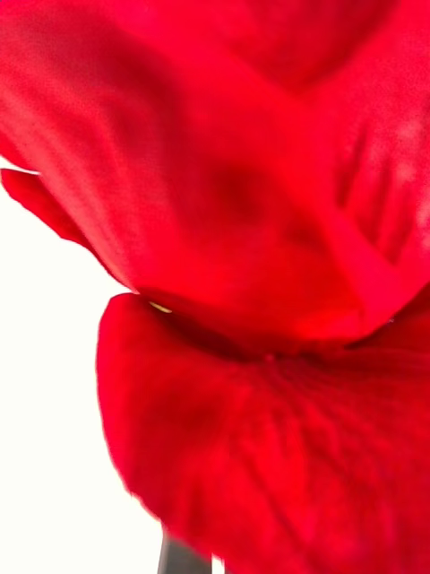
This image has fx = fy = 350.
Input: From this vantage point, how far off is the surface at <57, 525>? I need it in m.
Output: 0.223
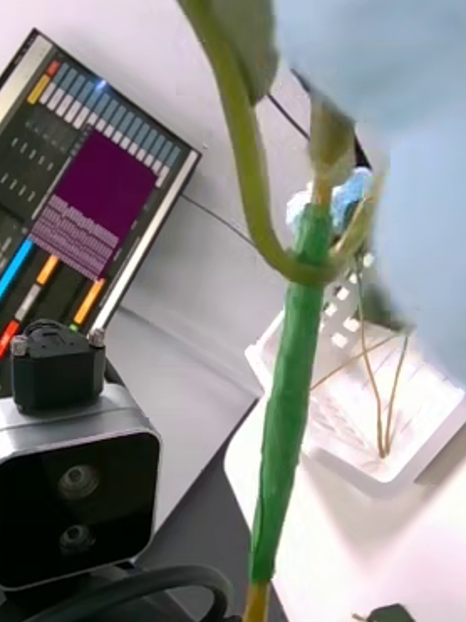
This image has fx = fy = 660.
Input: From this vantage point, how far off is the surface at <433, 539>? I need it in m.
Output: 0.602
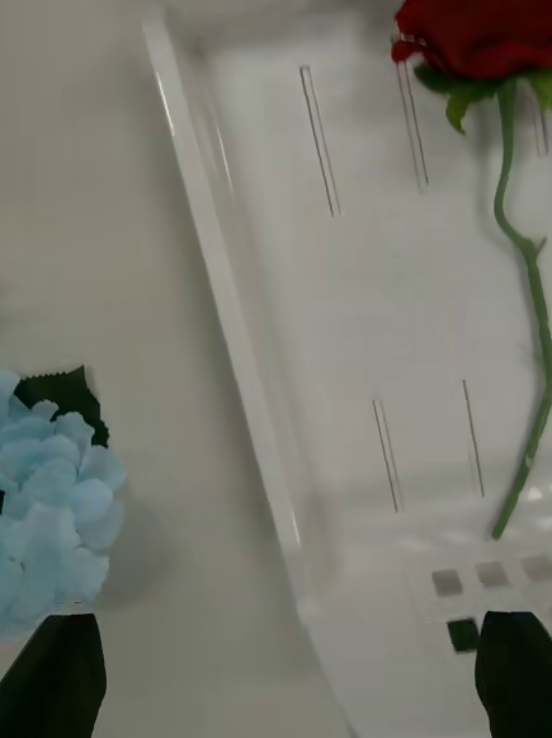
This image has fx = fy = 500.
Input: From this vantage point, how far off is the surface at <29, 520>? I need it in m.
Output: 0.266
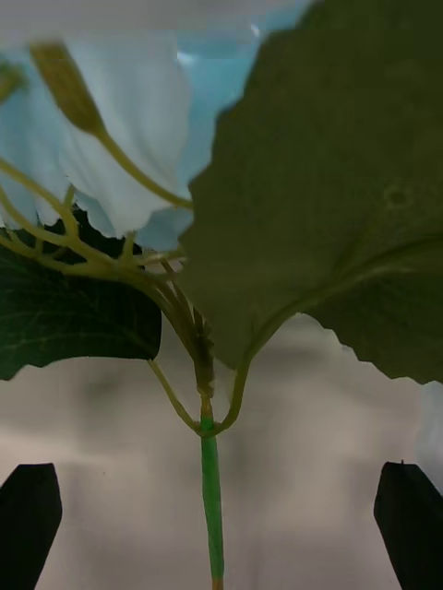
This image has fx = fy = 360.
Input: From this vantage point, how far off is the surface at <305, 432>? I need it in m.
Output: 0.131
